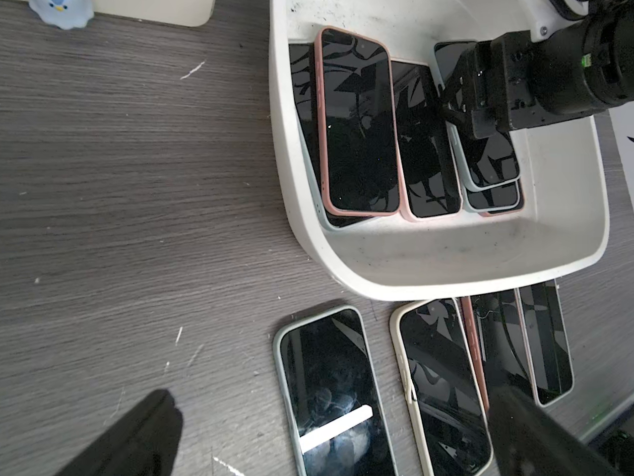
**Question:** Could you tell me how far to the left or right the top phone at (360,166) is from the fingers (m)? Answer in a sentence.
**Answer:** The side-to-side move that centers the gripper on the top phone at (360,166) is 0.028 m to the right.

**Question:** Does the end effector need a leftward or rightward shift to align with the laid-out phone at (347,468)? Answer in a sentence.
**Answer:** Compared with the jaws, the laid-out phone at (347,468) is off to the right.

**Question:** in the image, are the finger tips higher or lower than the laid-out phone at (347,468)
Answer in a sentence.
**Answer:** The finger tips are higher in the image.

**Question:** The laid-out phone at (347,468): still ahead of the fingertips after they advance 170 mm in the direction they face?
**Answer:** no

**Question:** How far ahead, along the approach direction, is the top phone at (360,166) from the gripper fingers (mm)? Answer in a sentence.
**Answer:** Moving straight along its axis, the tool tip reaches the level of the top phone at (360,166) after 201 mm.

